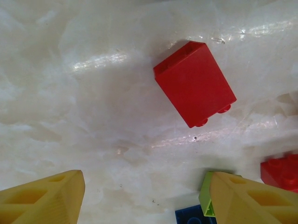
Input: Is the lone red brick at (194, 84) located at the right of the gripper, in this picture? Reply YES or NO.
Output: YES.
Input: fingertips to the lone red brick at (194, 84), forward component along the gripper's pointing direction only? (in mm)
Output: 29 mm.
